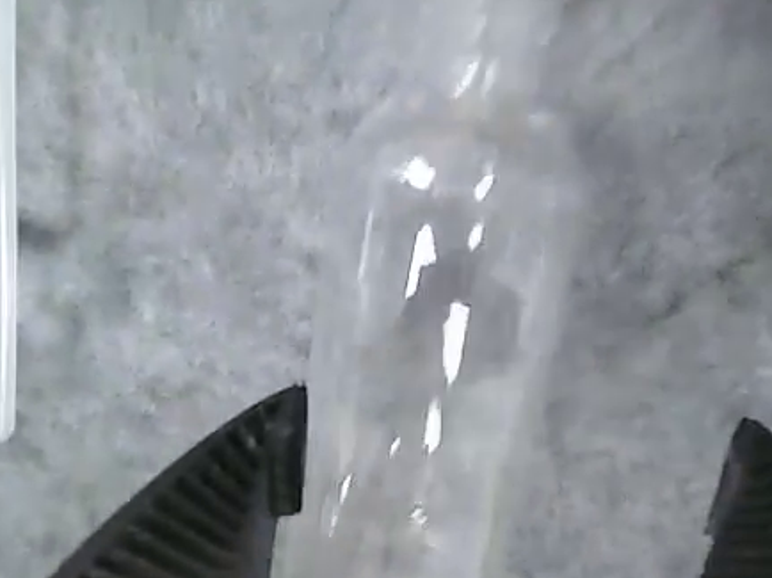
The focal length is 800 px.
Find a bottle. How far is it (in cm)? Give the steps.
Location: (440, 319)
Edges: (313, 335), (544, 374)
Apparent size = √((544 - 313)² + (374 - 335)²) = 234 px
True size ≈ 4.8 cm
Distance from the camera = focal length · true size / apparent size = 800 · 4.8 / 234 = 16.4 cm
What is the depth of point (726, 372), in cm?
16.5
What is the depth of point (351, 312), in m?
0.160
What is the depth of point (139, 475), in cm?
17.2
